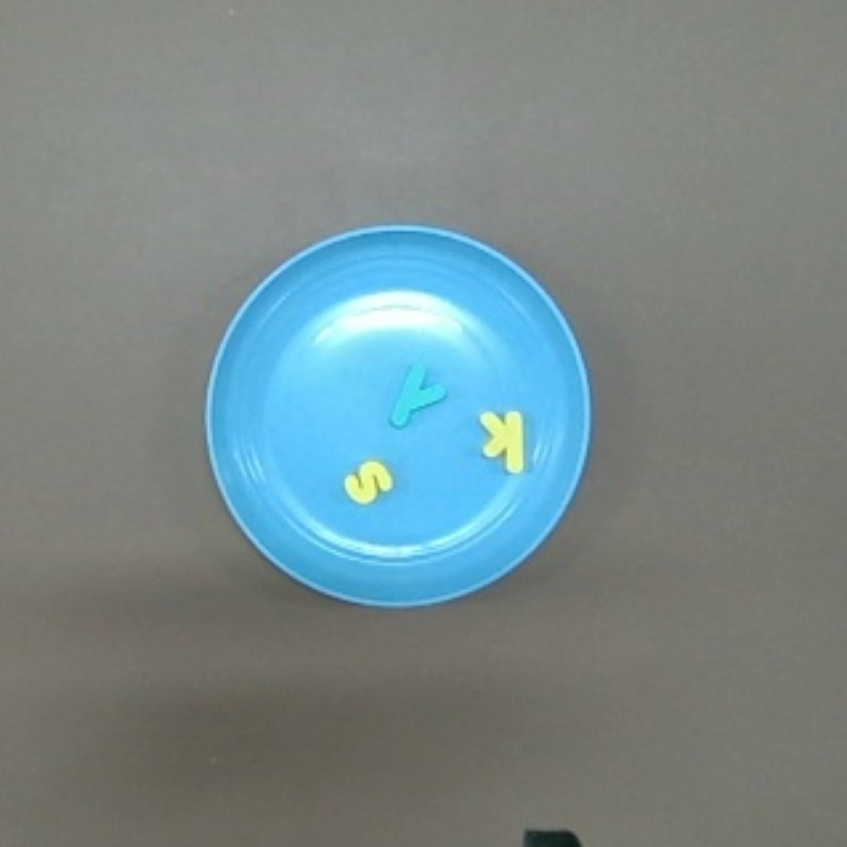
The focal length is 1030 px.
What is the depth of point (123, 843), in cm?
58.9
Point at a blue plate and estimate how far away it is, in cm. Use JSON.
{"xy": [399, 394], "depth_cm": 54.6}
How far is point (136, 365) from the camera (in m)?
0.557
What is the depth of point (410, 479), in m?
0.551
